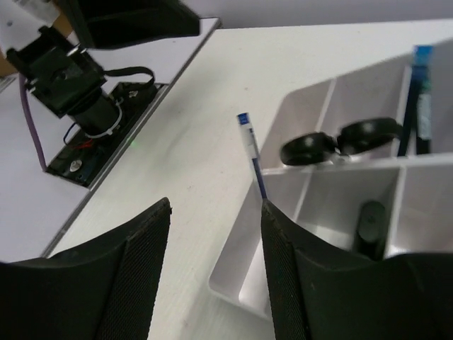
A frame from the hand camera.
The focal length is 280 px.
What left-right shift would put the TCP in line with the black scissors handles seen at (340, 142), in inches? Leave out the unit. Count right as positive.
+2.6
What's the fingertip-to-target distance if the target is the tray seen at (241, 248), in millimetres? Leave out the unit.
90
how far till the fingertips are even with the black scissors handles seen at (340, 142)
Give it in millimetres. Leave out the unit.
23
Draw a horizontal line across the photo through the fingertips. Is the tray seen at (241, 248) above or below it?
below
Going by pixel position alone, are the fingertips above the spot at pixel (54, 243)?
yes
